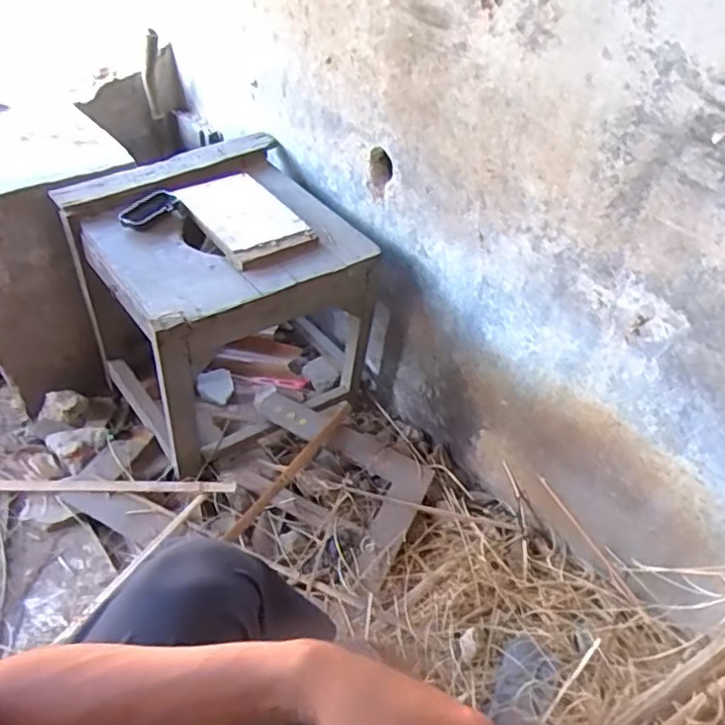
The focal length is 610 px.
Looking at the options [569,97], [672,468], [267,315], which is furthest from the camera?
[267,315]

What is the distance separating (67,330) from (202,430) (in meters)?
0.34

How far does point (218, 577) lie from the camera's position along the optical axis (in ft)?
1.58

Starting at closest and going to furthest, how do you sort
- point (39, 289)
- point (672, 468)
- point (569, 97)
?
point (569, 97) → point (672, 468) → point (39, 289)

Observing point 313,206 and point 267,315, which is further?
point 313,206

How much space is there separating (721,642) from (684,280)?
15.67 inches

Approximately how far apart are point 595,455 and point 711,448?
18.9 centimetres

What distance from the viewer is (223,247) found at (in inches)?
40.05

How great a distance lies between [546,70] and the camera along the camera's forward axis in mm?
747

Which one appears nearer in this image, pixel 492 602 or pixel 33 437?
pixel 492 602

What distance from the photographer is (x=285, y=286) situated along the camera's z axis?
3.270 ft

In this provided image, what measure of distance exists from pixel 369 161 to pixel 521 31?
0.38 m

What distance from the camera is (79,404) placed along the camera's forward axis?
48.77 inches

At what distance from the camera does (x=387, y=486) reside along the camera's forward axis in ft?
3.85

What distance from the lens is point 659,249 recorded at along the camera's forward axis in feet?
2.41

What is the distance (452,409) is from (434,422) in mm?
69

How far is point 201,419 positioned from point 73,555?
1.192 ft

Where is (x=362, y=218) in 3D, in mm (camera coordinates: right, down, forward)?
(-1, -269, 1134)

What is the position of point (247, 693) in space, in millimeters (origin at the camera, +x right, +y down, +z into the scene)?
(-68, 195, 357)

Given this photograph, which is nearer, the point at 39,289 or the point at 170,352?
the point at 170,352

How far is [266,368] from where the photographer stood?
1.42 meters

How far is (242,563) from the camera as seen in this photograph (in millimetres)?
516

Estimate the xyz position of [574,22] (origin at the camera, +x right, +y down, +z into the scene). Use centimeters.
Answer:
(24.4, -39.1, 69.7)
